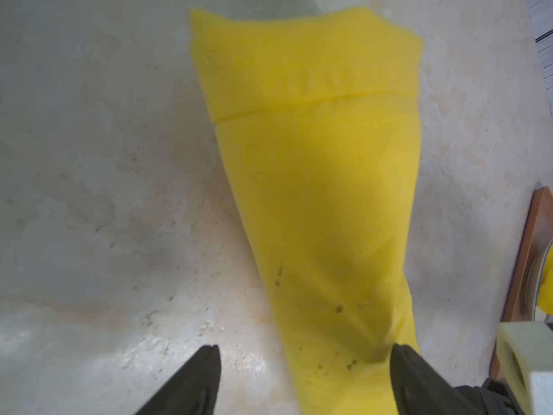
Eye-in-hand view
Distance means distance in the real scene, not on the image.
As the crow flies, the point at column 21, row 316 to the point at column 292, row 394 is seventeen centimetres.
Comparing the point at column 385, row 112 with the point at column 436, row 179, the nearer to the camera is the point at column 385, row 112.
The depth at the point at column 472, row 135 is twenty-eight centimetres.
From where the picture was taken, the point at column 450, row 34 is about twenty-four centimetres away.
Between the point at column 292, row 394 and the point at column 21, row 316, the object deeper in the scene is the point at column 292, row 394.
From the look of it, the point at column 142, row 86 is eleven centimetres from the camera.
